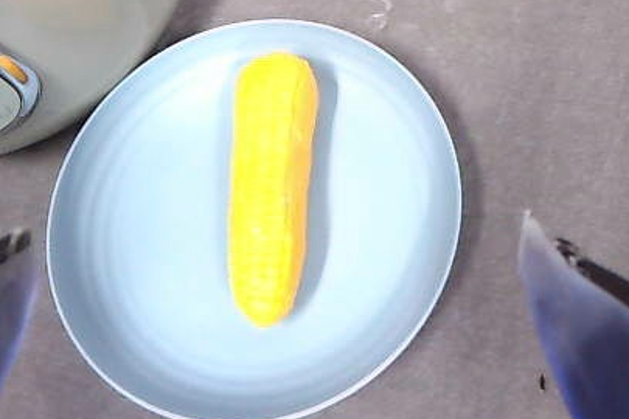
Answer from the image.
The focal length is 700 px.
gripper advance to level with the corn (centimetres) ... 16.3
